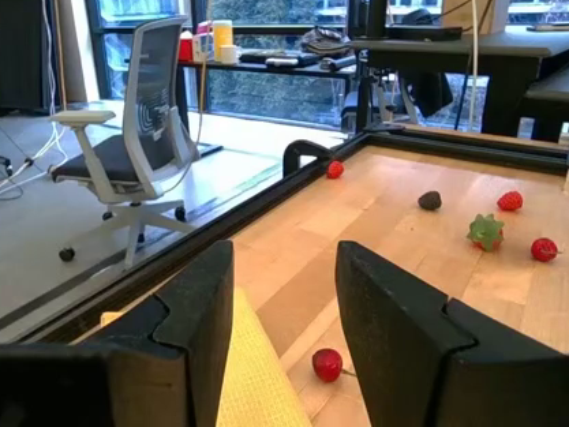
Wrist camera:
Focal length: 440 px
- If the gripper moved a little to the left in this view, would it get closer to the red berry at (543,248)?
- no
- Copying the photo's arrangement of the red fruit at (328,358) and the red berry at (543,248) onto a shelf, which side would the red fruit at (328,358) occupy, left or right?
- left
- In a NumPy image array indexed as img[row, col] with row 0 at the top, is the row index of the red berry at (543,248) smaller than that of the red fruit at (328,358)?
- yes
